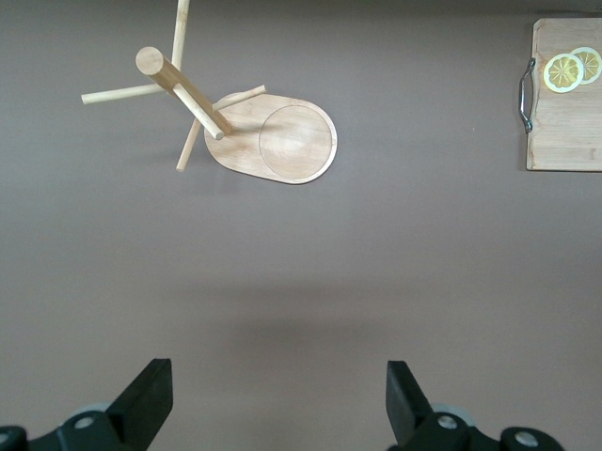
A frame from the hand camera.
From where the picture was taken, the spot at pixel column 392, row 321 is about 62.6 centimetres away.
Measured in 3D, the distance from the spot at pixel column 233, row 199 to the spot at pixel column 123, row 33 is 32.9 centimetres.
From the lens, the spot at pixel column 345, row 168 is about 60.8 centimetres away.
